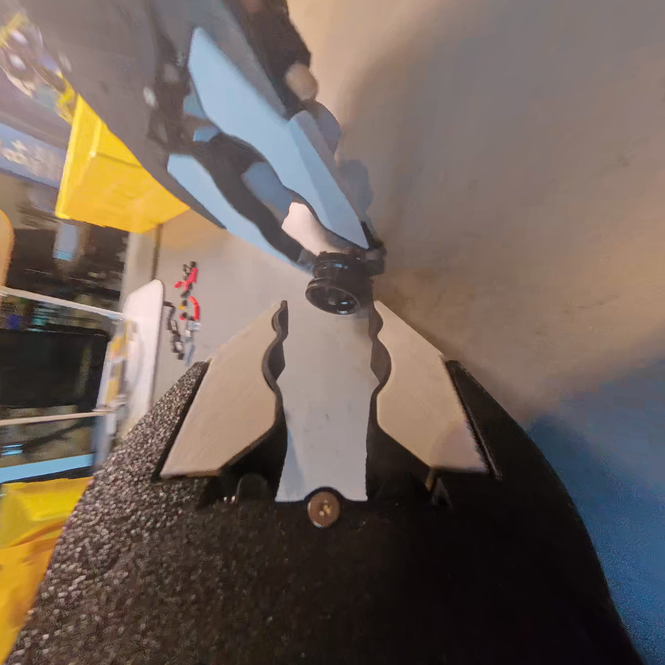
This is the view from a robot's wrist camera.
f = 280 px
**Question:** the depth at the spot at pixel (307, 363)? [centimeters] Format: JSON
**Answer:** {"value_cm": 18}

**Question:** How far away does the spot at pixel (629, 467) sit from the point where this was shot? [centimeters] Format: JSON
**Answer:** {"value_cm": 9}

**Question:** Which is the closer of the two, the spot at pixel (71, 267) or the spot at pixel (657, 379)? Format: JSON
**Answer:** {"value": "spot at pixel (657, 379)"}

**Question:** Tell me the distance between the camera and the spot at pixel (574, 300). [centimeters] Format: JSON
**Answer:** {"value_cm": 10}

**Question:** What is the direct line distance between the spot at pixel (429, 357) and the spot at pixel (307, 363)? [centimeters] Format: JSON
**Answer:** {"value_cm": 10}

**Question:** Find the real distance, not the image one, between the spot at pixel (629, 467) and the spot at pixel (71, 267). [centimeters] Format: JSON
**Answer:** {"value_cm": 220}

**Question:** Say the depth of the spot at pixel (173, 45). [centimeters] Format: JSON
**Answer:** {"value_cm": 11}

